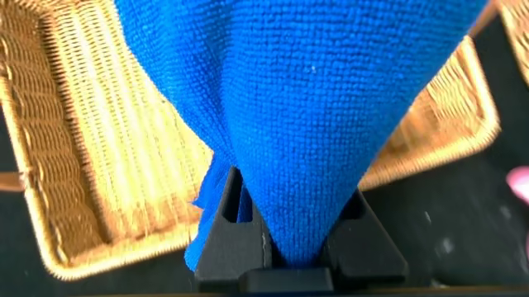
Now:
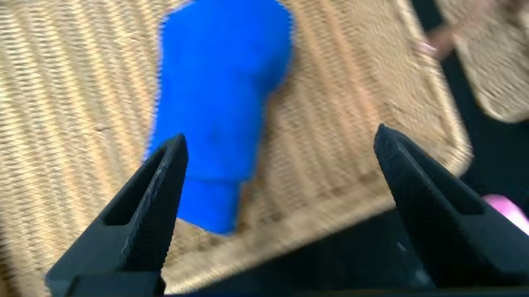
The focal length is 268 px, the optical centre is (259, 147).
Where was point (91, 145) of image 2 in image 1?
[156, 114]
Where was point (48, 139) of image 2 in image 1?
[124, 108]
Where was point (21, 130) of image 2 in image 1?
[104, 101]
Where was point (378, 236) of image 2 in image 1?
[405, 204]
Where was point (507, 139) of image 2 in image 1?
out of view
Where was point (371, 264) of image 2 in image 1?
[397, 229]
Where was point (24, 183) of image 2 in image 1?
[106, 143]
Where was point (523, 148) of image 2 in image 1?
out of view
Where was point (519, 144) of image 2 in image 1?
out of view
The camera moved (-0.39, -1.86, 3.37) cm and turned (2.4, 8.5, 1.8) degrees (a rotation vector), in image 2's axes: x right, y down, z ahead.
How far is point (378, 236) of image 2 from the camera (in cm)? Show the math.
Match in image 1: (405, 204)
Lens distortion: small
Without the rotation = (405, 204) rotated by (-2.4, -8.5, -1.8) degrees = (360, 208)
Shift in y = 208 - 236 = -28 px
Pixels from centre = 208 - 147 = 61 px
Depth = (focal length × move down - pixels from centre × move ahead) / shift = (268 × (-1.86) - 61 × 3.37) / (-28) = (-498.48 - 205.57) / (-28) = -704.05 / (-28) = 25.1 cm
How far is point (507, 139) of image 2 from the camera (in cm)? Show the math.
Match in image 1: out of view, so can't triangulate
Estimated depth ≈ 27.4 cm
